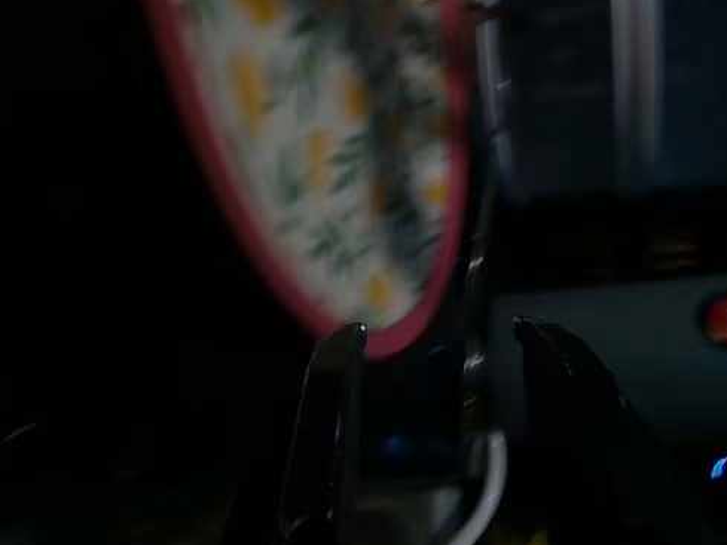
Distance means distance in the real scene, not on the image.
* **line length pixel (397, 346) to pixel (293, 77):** 98 millimetres
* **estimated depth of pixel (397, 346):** 212 millimetres
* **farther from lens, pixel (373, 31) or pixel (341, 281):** pixel (373, 31)
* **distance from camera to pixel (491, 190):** 418 millimetres
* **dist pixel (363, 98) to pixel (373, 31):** 31 millimetres
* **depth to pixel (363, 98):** 205 millimetres
